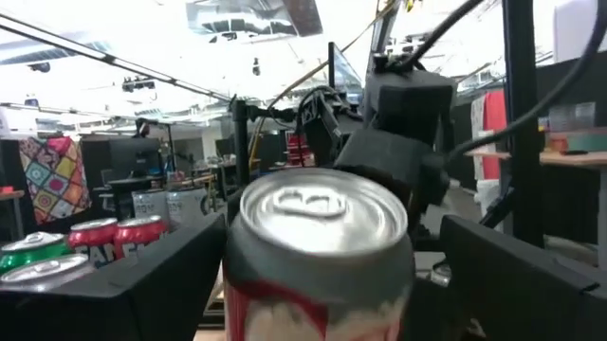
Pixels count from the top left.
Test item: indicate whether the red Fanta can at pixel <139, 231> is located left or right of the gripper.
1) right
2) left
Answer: 2)
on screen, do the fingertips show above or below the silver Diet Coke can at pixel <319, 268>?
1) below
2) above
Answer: 2)
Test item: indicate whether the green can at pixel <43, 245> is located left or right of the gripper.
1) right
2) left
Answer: 2)
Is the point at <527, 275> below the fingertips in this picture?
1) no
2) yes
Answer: 2)
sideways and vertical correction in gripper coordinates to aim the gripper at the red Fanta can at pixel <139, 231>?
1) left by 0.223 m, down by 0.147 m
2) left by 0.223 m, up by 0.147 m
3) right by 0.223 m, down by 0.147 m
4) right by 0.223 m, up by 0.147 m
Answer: 1)
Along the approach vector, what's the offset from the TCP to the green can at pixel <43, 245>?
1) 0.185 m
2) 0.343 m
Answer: 1)
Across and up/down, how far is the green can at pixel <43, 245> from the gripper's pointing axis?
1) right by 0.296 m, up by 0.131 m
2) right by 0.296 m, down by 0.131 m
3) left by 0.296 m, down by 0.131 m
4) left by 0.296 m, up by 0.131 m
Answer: 3)
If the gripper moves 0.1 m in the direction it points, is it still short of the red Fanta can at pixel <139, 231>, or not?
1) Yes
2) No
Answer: 1)
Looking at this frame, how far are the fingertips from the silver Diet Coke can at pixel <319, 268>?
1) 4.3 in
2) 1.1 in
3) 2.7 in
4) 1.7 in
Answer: 2)
